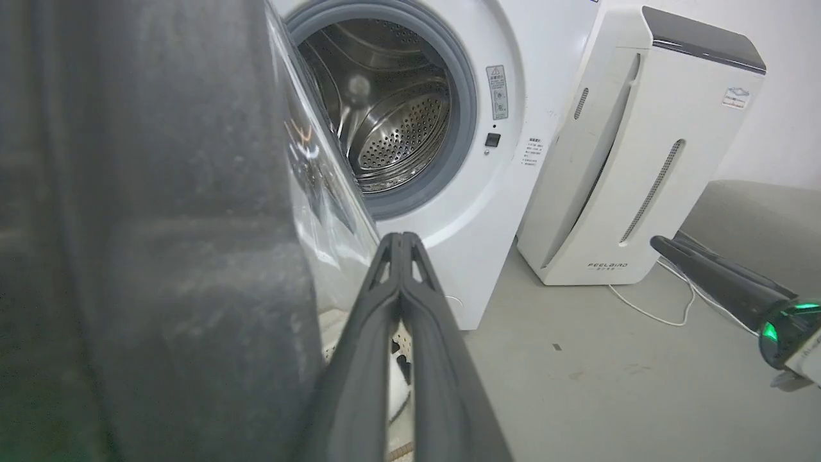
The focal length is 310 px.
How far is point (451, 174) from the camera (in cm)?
54.6
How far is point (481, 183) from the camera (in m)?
0.562
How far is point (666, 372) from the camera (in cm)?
76.1
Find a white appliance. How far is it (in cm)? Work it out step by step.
Pixel: (641, 160)
Edges: (588, 285), (695, 21)
Apparent size = √((695 - 588)² + (285 - 21)²) = 285 px
Actual size ≈ 73.8 cm
Distance from the camera = focal length · actual size / apparent size = 310 · 73.8 / 285 = 80.3 cm
